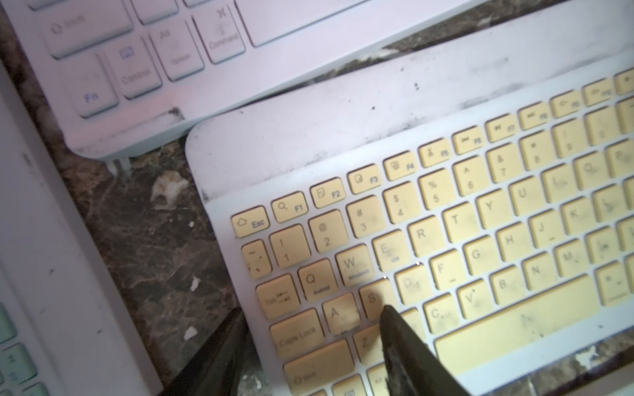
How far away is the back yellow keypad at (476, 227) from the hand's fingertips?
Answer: roughly 3.2 inches
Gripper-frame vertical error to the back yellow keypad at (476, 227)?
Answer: up by 1.2 inches
